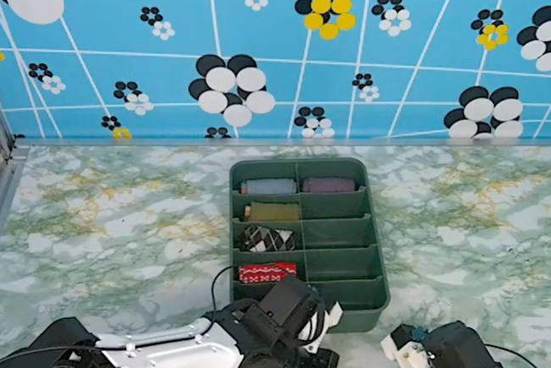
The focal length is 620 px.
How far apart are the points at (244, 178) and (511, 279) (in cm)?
47.6
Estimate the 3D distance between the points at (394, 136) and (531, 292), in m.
0.411
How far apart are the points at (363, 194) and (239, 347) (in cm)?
47.7
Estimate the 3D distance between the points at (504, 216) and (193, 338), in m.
0.721
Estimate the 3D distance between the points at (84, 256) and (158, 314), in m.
0.176
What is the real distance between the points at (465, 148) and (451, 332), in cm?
58.3
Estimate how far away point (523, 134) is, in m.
1.249
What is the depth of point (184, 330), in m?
0.618
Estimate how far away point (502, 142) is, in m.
1.259
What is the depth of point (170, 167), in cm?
118.9
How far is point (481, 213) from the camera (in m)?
1.117
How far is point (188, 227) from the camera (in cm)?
110.0
